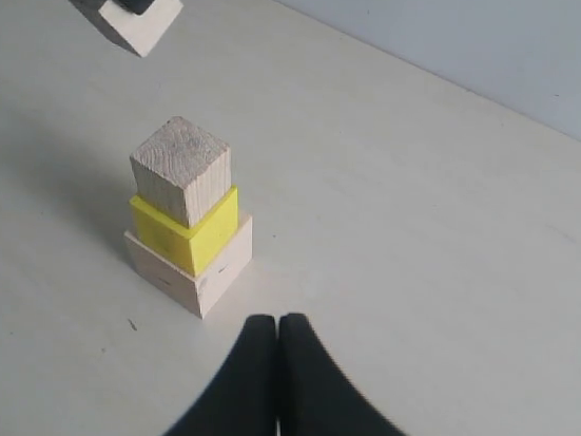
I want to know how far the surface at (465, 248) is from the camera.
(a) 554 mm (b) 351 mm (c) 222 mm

a

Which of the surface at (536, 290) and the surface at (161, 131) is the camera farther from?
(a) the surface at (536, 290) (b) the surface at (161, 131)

a

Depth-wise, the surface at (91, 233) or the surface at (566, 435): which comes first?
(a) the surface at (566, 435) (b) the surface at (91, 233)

a

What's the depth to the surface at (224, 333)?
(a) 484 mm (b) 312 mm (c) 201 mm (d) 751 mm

a

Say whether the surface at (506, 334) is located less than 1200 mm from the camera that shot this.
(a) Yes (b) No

a

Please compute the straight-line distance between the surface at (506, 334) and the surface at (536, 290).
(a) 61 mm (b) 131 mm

a

